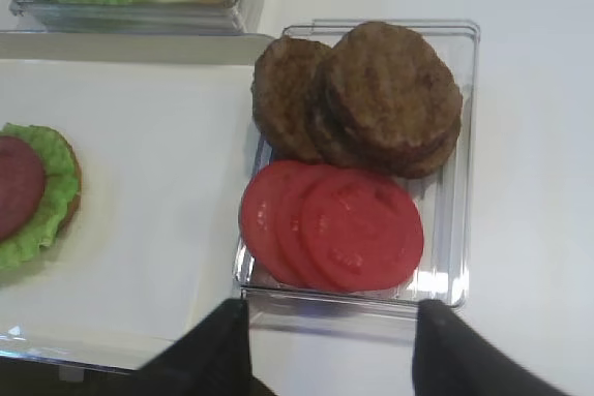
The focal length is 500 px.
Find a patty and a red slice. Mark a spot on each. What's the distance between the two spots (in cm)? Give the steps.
Patty: pixel (286, 66), depth ≈ 32.7 cm
Red slice: pixel (362, 230), depth ≈ 31.3 cm
Offset across the image ≈ 11.6 cm
Depth offset = 32.7 - 31.3 = 1.4 cm
Straight-line distance = sqrt(offset across the image^2 + depth offset^2) = sqrt(11.6^2 + 1.4^2) = 11.7 cm
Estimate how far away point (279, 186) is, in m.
0.309
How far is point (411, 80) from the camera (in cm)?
32.1
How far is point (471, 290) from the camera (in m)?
0.322
